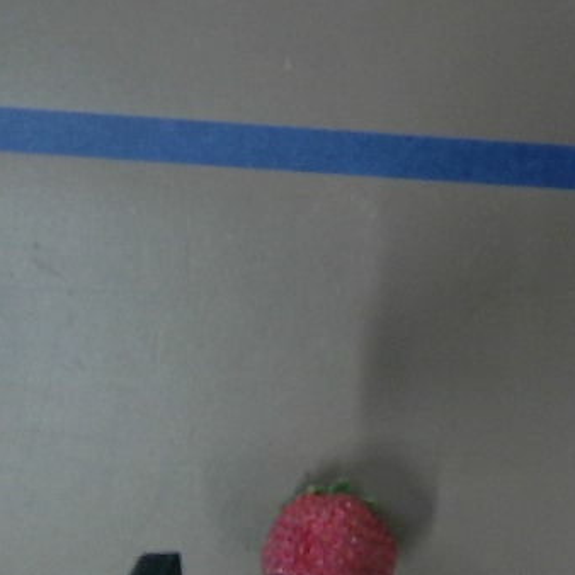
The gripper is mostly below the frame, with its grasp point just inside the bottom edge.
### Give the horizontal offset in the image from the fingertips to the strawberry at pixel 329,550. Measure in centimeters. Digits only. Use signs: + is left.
1.8

